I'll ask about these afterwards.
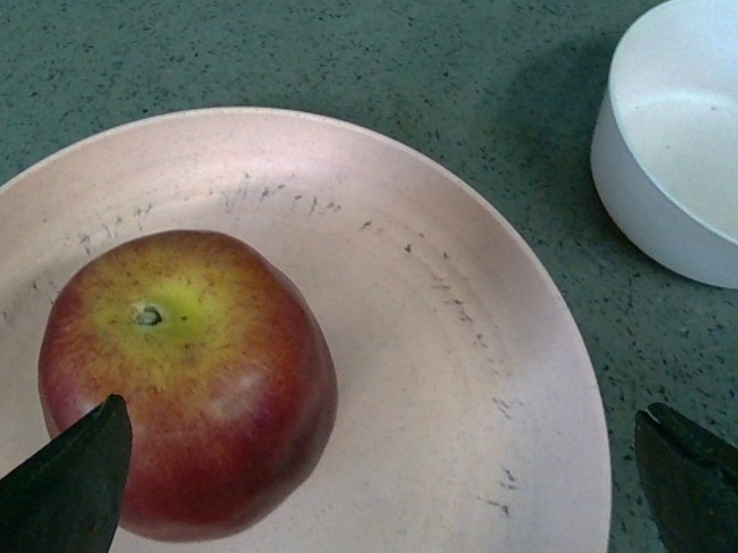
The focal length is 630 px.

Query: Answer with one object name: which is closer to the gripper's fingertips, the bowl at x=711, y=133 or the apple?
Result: The apple
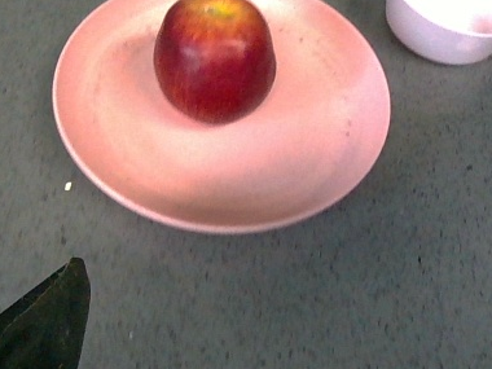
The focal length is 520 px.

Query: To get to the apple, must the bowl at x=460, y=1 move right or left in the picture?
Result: Left
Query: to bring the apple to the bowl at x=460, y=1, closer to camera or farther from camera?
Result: Farther
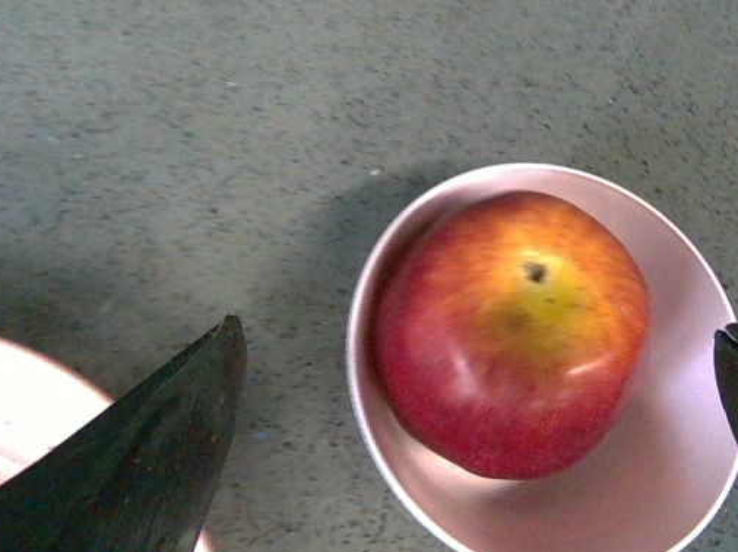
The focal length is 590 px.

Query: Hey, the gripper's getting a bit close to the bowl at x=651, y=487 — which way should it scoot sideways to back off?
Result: Left
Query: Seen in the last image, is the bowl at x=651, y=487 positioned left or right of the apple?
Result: Right
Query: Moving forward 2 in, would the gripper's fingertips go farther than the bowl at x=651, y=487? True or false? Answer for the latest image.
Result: True
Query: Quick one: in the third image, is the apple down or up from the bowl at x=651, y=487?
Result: Up
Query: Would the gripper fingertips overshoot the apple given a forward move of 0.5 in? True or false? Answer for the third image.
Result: False
